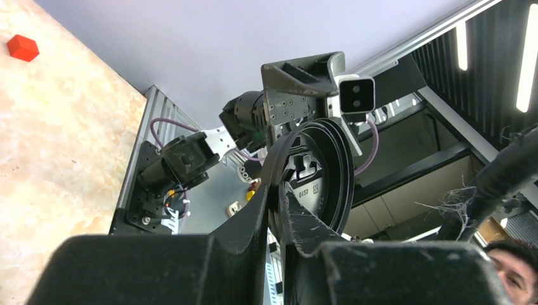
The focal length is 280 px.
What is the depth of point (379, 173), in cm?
433.2
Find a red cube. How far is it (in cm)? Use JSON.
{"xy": [21, 44], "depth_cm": 40.8}
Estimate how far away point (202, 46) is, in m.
0.68
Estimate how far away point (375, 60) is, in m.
0.79
